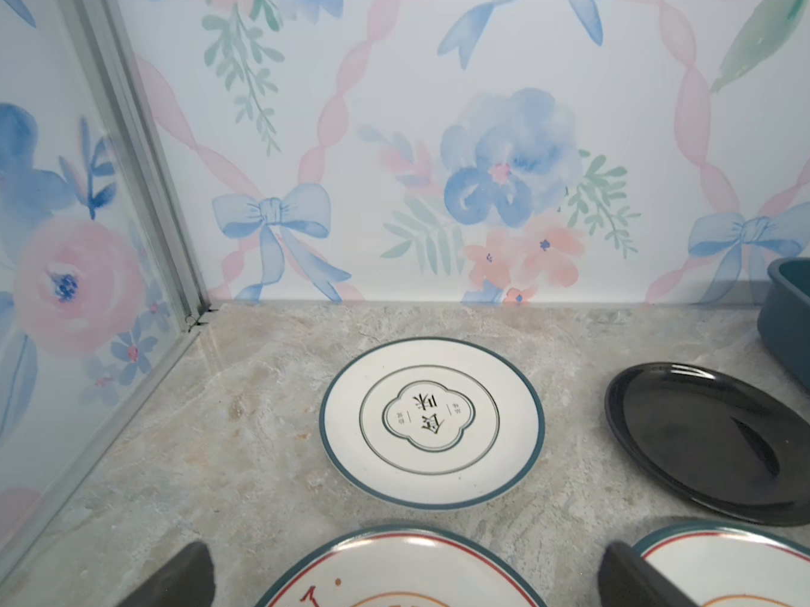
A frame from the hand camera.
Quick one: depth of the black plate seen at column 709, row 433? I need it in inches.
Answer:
12.5 in
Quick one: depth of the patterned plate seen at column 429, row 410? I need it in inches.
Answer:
13.4 in
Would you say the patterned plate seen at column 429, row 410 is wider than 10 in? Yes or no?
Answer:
no
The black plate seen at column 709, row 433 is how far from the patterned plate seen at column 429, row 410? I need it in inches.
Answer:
8.8 in
